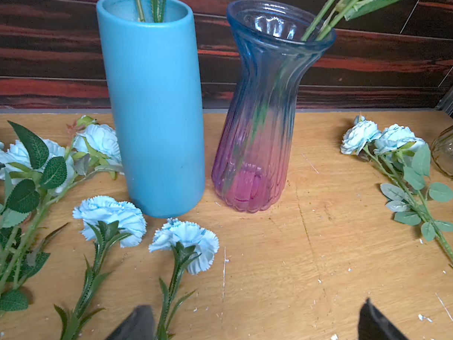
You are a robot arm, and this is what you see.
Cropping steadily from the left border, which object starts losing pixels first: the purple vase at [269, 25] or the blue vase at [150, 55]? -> The blue vase
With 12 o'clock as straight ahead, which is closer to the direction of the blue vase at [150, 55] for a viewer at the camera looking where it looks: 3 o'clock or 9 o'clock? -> 9 o'clock
